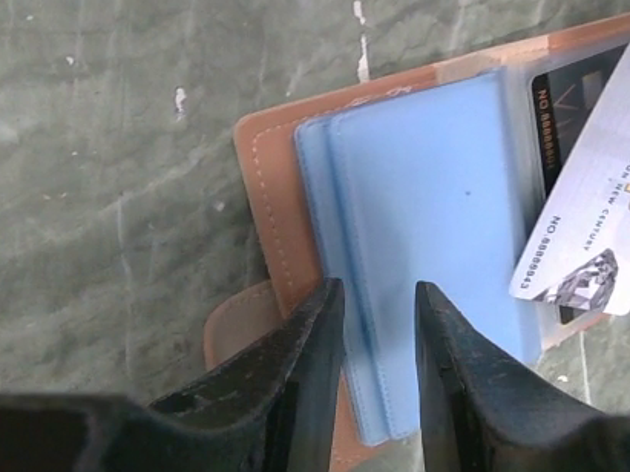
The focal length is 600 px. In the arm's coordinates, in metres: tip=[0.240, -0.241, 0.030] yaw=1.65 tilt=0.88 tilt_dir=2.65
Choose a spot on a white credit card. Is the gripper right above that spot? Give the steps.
White credit card: at (624, 192)
Going straight down, the gripper lands at: (368, 285)
Gap right in the image ≈ 0.080 m
Gap up in the image ≈ 0.021 m
Image right, in the arm's axes = (cos(yaw), sin(yaw)) = (cos(1.65), sin(1.65)) = (-0.079, 0.997)
Image up, in the arm's axes = (-sin(yaw), cos(yaw)) = (-0.997, -0.079)
Move = gap right * image right + gap up * image up = 0.080 * (-0.079, 0.997) + 0.021 * (-0.997, -0.079) = (-0.027, 0.078) m
Target = tip + move = (0.240, -0.241) + (-0.027, 0.078) = (0.213, -0.163) m
Distance to move = sqrt((-0.027)^2 + 0.078^2) = 0.083 m
Lined up (within 0.02 m)? 0.083 >= 0.02, so no
